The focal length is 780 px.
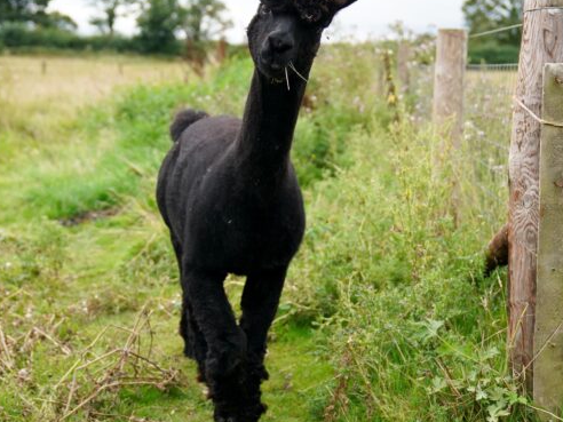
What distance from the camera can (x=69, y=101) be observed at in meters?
17.3

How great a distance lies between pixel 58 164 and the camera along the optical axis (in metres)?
12.0

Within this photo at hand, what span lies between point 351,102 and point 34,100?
28.6 feet

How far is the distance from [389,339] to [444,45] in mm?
3552

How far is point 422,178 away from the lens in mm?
5259

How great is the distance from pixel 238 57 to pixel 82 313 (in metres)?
10.7

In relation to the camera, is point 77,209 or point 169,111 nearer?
point 77,209

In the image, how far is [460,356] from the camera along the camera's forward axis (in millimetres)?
4010

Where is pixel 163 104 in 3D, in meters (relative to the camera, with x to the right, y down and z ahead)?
(-2.12, -1.90, 13.90)

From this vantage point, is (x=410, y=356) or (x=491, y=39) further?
(x=491, y=39)

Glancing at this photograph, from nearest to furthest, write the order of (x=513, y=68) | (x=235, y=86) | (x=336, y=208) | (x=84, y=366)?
(x=84, y=366) → (x=513, y=68) → (x=336, y=208) → (x=235, y=86)

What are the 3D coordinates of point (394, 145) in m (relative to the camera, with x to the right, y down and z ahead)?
(0.94, -0.54, 6.47)

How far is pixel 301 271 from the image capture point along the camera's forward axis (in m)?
6.26

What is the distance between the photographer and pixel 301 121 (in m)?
10.2

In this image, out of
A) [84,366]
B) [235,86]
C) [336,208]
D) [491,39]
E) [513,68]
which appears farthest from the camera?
[491,39]

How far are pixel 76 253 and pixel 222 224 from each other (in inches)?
177

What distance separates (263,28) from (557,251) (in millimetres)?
1765

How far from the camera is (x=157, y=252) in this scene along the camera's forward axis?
773cm

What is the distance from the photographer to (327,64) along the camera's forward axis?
38.6 ft

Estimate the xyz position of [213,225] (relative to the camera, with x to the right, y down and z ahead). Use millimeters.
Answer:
(-377, 82, 4329)

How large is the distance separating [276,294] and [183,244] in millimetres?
626

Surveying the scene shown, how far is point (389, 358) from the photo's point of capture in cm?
461

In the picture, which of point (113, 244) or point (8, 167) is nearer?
point (113, 244)
